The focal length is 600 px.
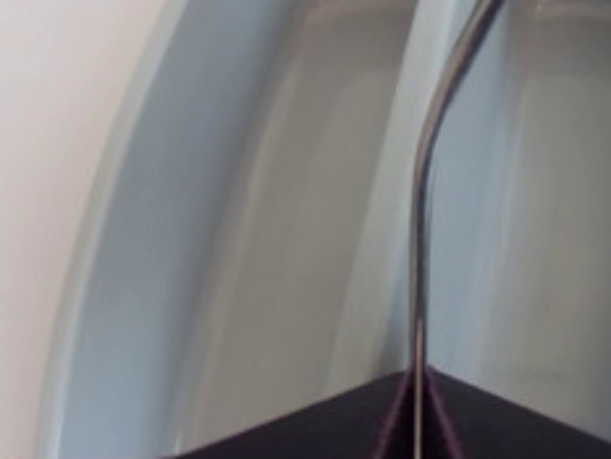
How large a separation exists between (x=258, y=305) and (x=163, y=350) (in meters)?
0.04

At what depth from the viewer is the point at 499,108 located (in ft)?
0.57

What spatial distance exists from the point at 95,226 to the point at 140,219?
16 millimetres

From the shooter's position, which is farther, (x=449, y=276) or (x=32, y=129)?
(x=32, y=129)

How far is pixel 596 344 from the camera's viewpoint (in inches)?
5.61

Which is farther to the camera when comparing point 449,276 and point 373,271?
point 449,276

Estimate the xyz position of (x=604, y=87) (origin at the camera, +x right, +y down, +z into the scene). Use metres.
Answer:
(0.091, -0.045, 0.164)

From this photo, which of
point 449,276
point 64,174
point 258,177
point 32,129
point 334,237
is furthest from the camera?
point 32,129

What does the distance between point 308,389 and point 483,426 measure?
11.1 centimetres

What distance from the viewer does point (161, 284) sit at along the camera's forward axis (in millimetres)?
192

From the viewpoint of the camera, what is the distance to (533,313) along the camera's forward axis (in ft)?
0.50

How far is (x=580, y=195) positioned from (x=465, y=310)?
47 millimetres

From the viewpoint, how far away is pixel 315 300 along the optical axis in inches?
7.13

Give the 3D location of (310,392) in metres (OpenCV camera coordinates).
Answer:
(0.001, 0.048, 0.172)

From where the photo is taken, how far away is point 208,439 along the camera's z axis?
7.13 inches

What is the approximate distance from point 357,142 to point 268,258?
0.05 meters

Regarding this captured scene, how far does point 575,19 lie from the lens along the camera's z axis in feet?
0.57

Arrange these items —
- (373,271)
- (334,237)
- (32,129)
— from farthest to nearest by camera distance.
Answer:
(32,129)
(334,237)
(373,271)

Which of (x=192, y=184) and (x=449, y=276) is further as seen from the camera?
(x=192, y=184)

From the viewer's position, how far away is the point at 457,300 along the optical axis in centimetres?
15.9

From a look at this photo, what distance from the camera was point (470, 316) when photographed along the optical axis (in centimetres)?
15.9

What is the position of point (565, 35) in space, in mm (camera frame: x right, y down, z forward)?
(82, -64, 173)

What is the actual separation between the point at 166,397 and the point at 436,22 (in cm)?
14.3
